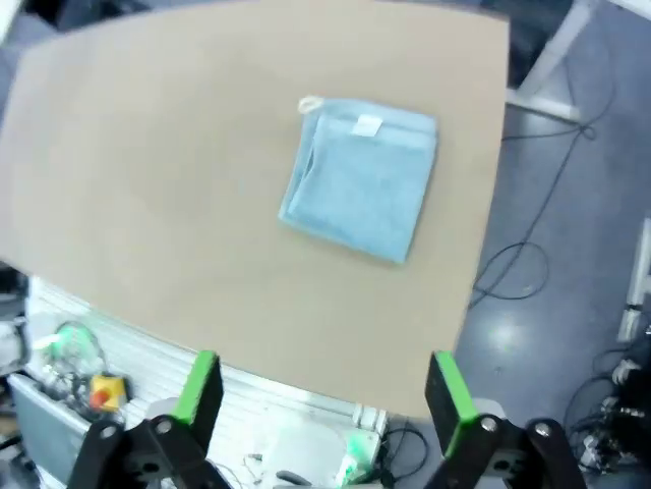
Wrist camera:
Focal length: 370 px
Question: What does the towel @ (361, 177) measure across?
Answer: 17.8 cm.

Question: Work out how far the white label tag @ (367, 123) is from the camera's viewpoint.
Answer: 46.1 cm.

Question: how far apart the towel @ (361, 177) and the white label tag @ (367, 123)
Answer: 7.4 cm.

